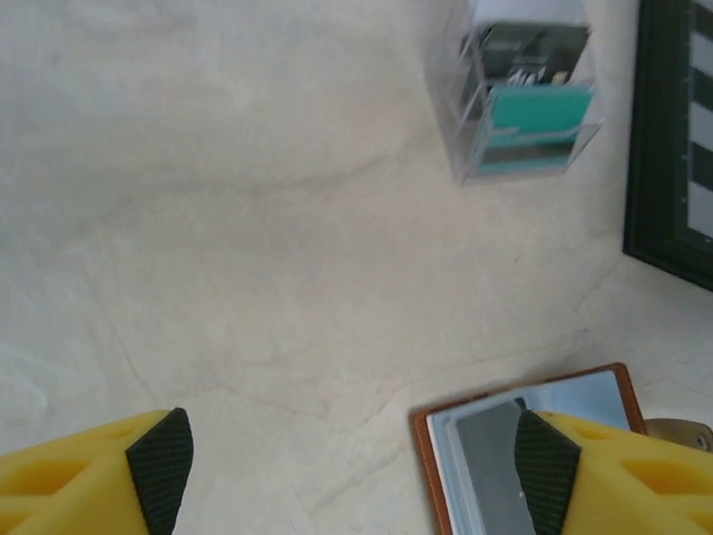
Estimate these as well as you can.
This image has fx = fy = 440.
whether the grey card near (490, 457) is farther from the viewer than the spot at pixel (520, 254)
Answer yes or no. No
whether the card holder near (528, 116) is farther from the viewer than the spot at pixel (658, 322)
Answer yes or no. No
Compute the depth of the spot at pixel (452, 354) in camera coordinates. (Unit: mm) 288
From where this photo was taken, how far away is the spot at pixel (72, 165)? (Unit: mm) 244
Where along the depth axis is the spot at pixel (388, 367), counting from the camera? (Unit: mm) 272
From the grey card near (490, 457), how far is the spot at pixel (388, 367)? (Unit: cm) 8.2
